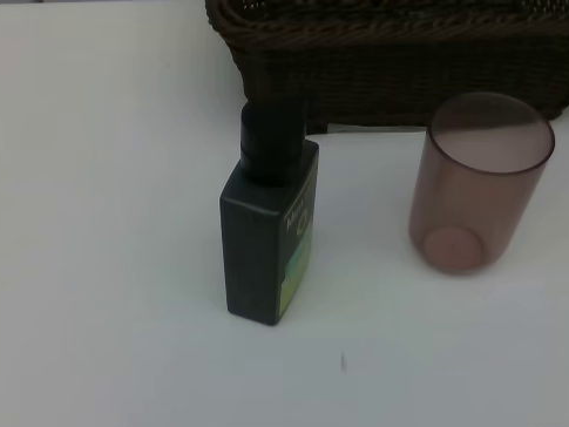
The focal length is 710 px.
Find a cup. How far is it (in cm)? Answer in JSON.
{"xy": [479, 188], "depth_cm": 38.0}
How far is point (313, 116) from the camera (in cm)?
51.8
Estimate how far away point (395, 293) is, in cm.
44.2
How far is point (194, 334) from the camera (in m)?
0.42
